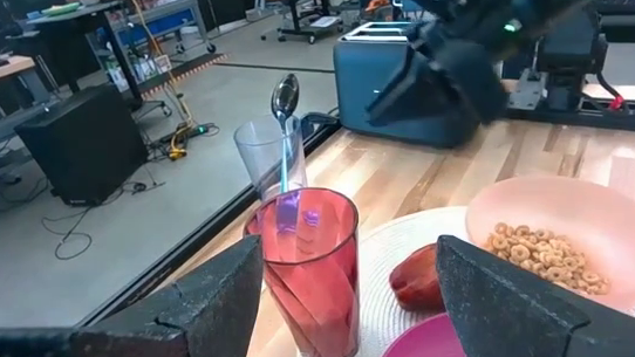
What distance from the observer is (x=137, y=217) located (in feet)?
7.22

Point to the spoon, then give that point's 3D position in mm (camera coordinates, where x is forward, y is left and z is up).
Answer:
(285, 129), at (490, 41, 63)

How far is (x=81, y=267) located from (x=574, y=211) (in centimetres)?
214.2

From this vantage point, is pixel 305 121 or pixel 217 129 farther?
pixel 217 129

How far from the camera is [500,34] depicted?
0.30 m

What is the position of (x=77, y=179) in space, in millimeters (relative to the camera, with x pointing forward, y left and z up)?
(2266, 1445, -7)

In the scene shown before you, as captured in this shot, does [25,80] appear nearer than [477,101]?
No

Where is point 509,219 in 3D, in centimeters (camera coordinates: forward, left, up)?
(44.3, -22.5, -4.8)

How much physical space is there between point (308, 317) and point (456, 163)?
1.317 ft

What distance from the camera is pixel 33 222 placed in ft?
7.61

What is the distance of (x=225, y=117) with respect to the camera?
3.26 meters

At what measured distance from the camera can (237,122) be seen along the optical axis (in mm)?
3153

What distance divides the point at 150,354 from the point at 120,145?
9.329 ft

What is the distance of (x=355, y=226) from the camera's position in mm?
280

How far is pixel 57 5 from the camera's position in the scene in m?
2.87

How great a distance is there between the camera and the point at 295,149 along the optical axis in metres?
0.48

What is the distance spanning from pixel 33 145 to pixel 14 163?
88.2cm

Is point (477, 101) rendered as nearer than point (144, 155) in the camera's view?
Yes
